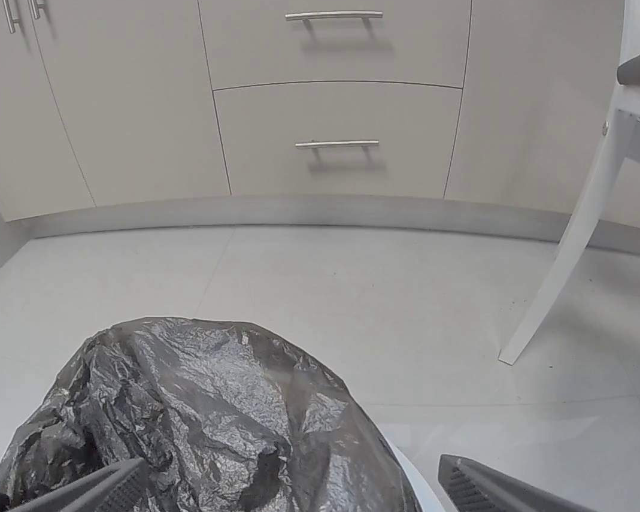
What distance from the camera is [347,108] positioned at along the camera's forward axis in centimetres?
55.2

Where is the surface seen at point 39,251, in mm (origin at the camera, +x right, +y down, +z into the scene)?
(-871, -50, 744)

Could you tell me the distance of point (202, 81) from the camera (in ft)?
1.72

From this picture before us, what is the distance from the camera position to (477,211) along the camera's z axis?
2.344 ft

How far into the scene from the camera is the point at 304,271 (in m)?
0.63

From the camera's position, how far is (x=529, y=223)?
0.71 metres

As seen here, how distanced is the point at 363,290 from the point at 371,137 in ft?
0.95

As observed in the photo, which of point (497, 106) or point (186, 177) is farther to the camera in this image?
point (186, 177)

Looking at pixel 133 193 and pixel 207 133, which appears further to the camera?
pixel 133 193

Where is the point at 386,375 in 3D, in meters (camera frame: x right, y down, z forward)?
(0.101, 0.173, 0.431)

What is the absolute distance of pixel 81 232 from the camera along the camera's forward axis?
2.634 ft

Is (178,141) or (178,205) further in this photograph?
(178,205)

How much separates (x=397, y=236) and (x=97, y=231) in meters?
0.85

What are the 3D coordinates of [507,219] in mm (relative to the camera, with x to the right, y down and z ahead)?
(463, -101, 718)

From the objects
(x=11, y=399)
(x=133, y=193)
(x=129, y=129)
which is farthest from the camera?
(x=133, y=193)

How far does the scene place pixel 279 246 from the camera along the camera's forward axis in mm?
710

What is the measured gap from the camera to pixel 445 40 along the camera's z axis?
0.47 metres

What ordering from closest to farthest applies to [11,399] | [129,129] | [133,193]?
[11,399]
[129,129]
[133,193]

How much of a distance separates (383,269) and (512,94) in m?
0.42

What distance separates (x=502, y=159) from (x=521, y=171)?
0.179ft

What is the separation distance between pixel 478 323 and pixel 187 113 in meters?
0.67

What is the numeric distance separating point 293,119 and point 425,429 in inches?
21.99

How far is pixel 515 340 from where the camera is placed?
16.31 inches
